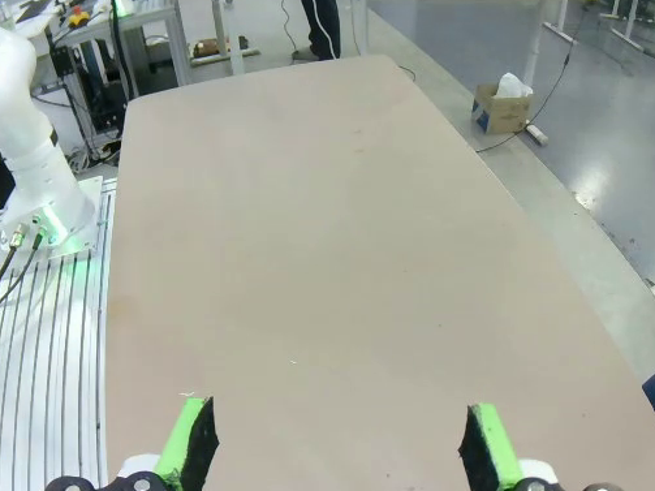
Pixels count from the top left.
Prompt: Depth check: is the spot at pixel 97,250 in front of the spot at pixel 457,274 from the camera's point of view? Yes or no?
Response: No.

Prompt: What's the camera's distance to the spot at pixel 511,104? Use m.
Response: 2.30 metres.

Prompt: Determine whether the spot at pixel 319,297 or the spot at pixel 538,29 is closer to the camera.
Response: The spot at pixel 319,297.

